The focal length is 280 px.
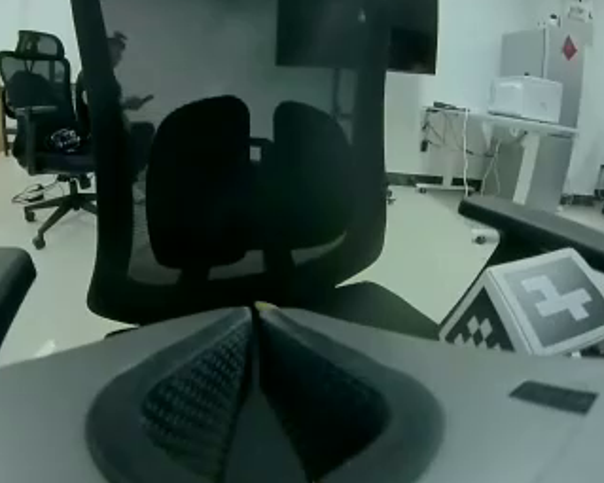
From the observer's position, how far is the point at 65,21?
2.046m

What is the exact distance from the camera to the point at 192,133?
1.095 ft

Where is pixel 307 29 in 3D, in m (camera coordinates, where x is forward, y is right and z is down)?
(0.359, 0.021, -0.319)

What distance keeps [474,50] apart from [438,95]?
0.632 metres

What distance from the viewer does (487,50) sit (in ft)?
7.602

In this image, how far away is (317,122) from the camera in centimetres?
41.6

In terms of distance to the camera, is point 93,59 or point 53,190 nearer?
point 93,59

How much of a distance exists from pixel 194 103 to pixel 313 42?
0.214 m

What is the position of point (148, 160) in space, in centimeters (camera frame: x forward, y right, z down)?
(32.1, -19.7, -9.8)

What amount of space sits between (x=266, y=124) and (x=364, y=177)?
0.661 ft

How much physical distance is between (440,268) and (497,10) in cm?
273.9

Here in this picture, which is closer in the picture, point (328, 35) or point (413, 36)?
point (328, 35)

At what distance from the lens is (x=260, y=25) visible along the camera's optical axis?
0.325 metres

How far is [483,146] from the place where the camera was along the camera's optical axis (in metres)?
2.804

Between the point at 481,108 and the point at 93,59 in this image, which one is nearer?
the point at 93,59

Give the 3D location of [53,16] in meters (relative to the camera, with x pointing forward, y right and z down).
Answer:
(1.986, -3.145, -2.705)

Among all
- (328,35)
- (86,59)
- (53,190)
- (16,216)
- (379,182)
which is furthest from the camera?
(53,190)

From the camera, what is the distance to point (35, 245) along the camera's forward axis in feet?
3.984

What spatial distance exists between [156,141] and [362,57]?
14.32 inches

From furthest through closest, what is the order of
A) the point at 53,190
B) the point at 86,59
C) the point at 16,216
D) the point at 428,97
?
the point at 428,97 > the point at 53,190 > the point at 16,216 > the point at 86,59

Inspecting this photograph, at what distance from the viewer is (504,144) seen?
2.649 metres

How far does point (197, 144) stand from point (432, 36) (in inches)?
98.46

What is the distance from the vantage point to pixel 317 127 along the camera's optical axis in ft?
1.373
